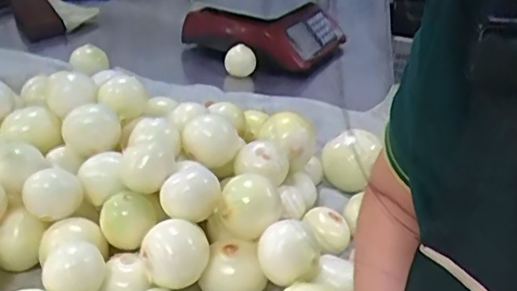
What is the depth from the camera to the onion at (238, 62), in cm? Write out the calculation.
Edge pixels: (240, 43), (240, 77)
Actual span parallel to the image plane ~ 8.4 cm
Span in pixels = 77 - 43 = 34 px
Focal length ~ 550 px
Distance = focal length * actual span / span in pixels = 550 * 8.4 / 34 = 135.9 cm
